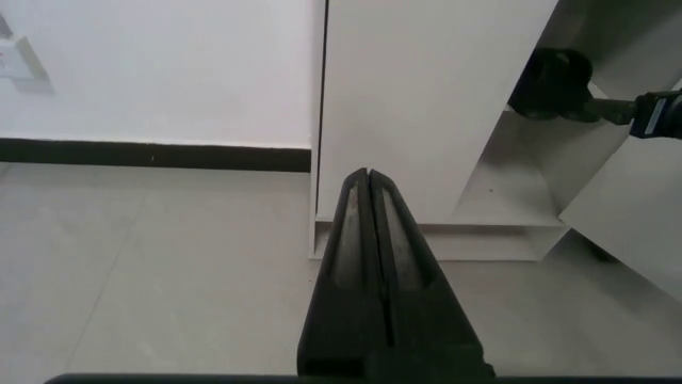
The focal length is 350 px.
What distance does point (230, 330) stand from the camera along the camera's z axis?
0.446m

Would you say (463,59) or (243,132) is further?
(243,132)

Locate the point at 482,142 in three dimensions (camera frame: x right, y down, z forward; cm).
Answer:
(14.8, -5.5, 35.7)

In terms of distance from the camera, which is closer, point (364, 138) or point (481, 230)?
point (364, 138)

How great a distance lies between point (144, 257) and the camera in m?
0.494

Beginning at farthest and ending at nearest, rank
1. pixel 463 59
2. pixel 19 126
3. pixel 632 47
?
pixel 19 126
pixel 632 47
pixel 463 59

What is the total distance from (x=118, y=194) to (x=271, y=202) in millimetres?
244

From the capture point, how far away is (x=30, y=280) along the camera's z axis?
46.0 cm

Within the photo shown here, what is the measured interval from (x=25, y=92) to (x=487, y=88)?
0.613m

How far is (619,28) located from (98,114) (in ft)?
2.368

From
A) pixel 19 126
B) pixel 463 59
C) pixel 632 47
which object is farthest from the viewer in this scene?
pixel 19 126

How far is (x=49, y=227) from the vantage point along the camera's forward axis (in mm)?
507

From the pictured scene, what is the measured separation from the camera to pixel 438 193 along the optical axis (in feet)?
1.350

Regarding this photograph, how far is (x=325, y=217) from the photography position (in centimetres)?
42.9

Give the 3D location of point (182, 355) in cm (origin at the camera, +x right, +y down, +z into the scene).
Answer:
(-19.4, 19.8, 42.0)

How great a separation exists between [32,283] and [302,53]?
480 millimetres

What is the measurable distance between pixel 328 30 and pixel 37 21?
41.6 cm

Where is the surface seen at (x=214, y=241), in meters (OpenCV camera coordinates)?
(-0.189, 0.070, 0.521)

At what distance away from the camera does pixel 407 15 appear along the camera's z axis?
26.1 cm

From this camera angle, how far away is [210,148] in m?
0.562

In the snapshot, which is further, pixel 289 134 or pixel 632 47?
pixel 289 134

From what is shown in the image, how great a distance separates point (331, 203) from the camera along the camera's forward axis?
1.350 feet

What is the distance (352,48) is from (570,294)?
515mm
